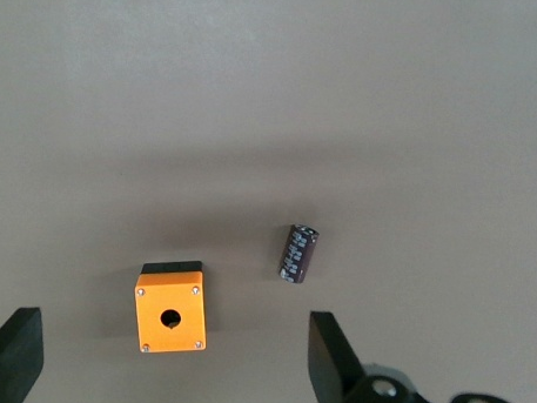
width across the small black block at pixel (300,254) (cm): 3.2
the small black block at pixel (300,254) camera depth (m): 0.524
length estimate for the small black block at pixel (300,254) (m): 0.069
